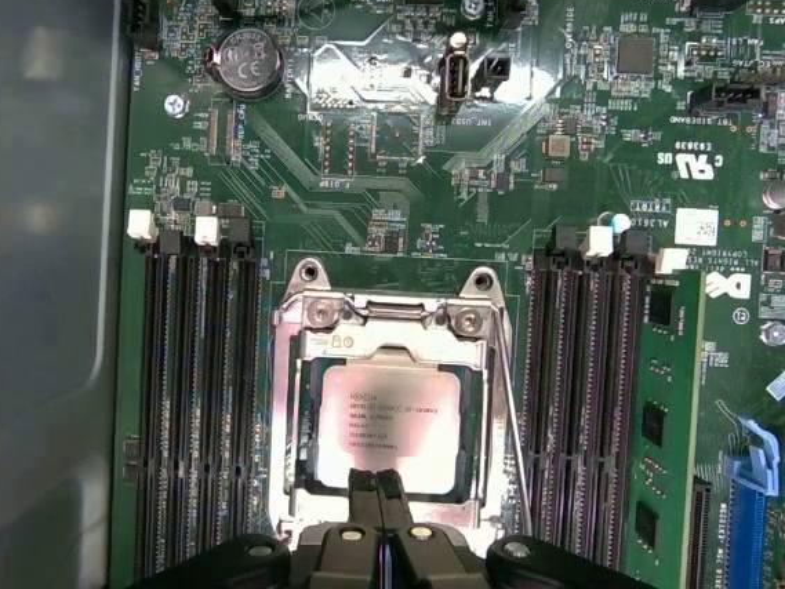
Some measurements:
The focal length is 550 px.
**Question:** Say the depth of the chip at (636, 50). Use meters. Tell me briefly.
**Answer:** The z-distance from the camera to the chip at (636, 50) is 0.172 meters.

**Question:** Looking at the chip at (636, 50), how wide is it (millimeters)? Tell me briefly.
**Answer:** The width across the chip at (636, 50) works out to 11 millimeters.

